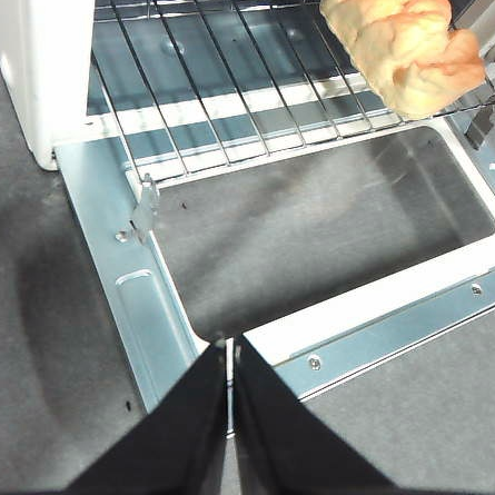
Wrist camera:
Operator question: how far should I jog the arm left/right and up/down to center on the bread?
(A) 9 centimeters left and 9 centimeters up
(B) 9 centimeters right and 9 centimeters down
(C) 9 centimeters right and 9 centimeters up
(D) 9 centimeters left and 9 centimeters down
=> (C) 9 centimeters right and 9 centimeters up
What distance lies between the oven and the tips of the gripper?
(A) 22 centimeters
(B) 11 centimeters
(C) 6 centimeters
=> (A) 22 centimeters
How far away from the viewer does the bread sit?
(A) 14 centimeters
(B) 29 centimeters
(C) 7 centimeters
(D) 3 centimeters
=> (B) 29 centimeters
